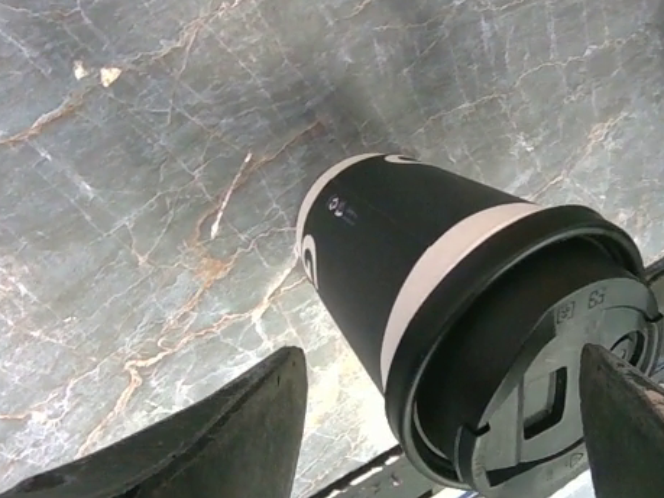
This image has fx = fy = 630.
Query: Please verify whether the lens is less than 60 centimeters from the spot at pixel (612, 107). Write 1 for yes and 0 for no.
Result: 1
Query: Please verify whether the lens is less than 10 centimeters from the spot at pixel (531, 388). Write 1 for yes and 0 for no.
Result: 0
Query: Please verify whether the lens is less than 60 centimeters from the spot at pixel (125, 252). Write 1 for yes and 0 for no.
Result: 1
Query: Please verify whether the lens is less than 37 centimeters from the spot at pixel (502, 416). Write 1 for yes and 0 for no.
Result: 1
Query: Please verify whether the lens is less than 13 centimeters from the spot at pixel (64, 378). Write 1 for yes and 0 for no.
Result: 0
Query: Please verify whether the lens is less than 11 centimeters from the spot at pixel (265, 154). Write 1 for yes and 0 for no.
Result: 0
